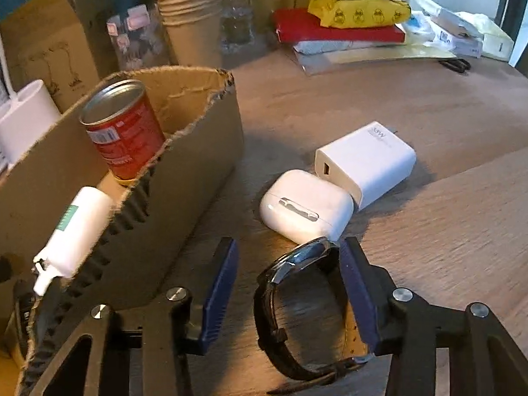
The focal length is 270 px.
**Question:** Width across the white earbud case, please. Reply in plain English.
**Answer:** Around 5.0 cm across.

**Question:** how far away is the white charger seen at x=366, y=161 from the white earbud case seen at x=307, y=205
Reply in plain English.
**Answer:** Around 4.8 cm, point to point.

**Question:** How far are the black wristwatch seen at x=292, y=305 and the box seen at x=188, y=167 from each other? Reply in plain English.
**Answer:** The distance is about 9.3 cm.

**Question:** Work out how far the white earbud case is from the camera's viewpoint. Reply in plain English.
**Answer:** Approximately 15.4 cm.

